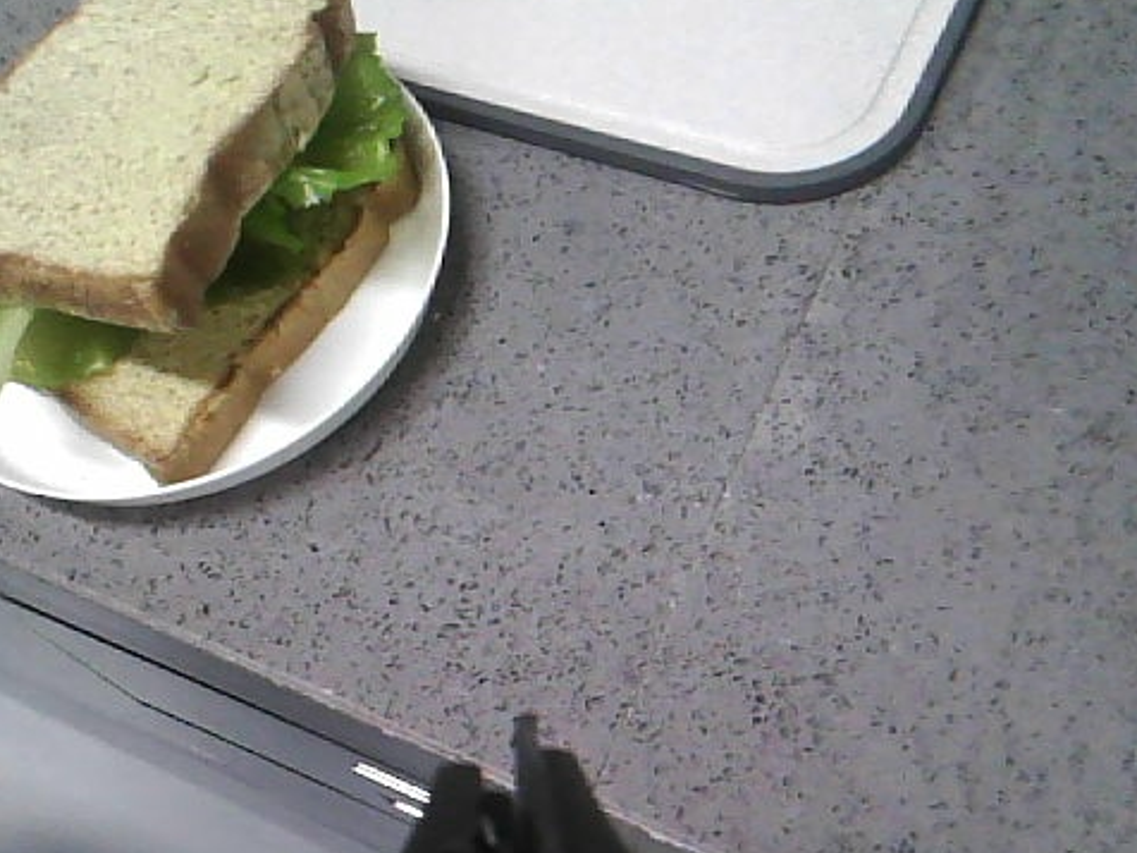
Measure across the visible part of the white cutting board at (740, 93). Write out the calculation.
Physical size ≈ 16.6 cm
Endpoints: (421, 93), (937, 93)
Apparent size = 937 − 421 = 516 px
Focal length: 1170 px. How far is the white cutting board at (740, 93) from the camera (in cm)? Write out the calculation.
Depth = focal length × physical size / apparent size = 1170 × 16.6 / 516 = 37.6 cm
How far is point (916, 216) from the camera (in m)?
0.35
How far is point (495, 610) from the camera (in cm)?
32.1
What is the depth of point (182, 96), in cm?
33.2
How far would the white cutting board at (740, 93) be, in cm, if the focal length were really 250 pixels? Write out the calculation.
Depth = focal length × physical size / apparent size = 250 × 16.6 / 516 = 8.0 cm
